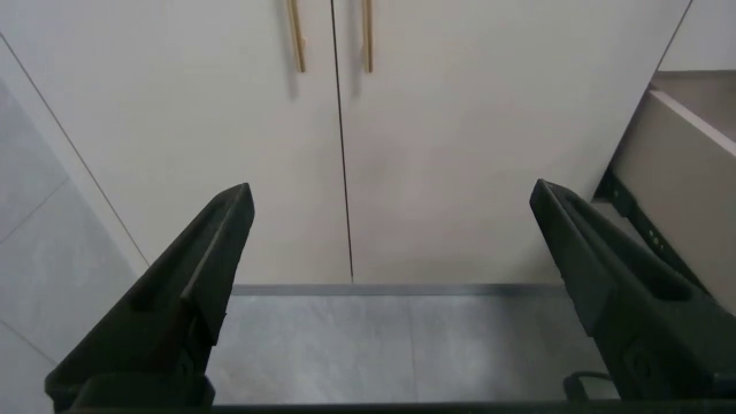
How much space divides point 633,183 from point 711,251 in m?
0.155

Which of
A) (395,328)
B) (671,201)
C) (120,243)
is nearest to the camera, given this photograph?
(671,201)

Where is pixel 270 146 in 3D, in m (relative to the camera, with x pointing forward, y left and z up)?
(0.568, 0.145, 0.101)

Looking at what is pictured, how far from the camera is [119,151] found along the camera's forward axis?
1.876 feet

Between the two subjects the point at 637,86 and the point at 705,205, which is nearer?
the point at 705,205

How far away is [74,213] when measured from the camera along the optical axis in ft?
2.037

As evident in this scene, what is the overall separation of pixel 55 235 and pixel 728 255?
91.3 cm

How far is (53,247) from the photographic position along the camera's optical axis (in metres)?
0.585

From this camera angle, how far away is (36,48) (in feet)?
1.542

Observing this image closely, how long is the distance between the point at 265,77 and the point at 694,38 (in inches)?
21.29

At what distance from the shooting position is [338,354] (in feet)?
2.685

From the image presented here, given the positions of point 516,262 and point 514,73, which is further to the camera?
point 516,262

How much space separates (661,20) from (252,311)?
0.906 m

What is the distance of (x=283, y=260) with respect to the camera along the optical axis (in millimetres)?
752

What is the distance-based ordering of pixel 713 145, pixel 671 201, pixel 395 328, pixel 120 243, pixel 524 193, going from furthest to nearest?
pixel 395 328, pixel 120 243, pixel 524 193, pixel 671 201, pixel 713 145

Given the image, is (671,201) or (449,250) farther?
(449,250)

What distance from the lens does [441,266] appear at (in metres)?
0.764

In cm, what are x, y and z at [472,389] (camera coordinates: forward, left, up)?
(75.1, -21.1, -35.1)

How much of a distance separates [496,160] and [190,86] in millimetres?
454

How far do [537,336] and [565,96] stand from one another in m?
0.546

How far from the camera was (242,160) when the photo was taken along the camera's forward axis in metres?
0.584

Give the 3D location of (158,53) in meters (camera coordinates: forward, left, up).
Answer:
(0.473, 0.265, 0.204)

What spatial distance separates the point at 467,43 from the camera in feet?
1.519
